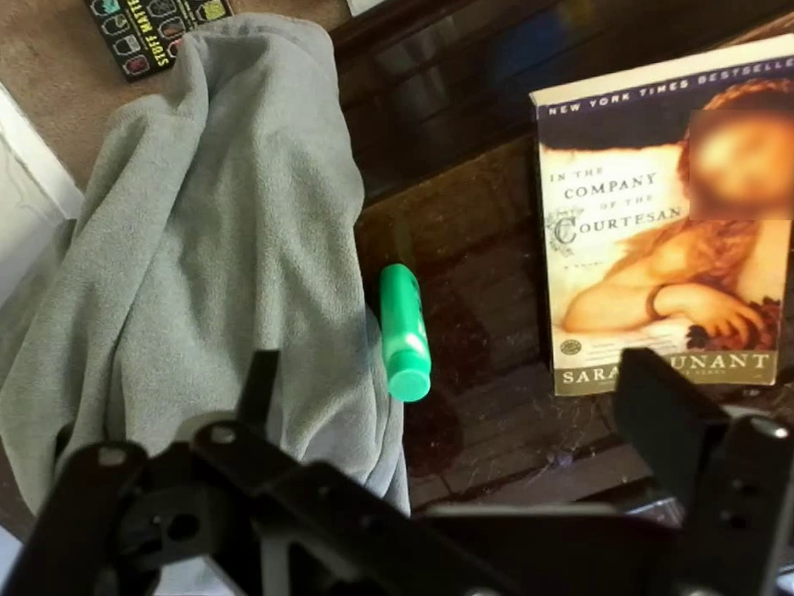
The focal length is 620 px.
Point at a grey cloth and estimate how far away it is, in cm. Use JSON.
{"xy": [247, 239], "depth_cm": 37.7}
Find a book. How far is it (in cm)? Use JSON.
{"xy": [662, 229], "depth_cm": 34.9}
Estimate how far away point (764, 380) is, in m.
0.387
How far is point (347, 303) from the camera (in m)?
0.367
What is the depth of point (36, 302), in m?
0.431
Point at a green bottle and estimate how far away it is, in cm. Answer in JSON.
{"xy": [403, 323], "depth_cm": 34.2}
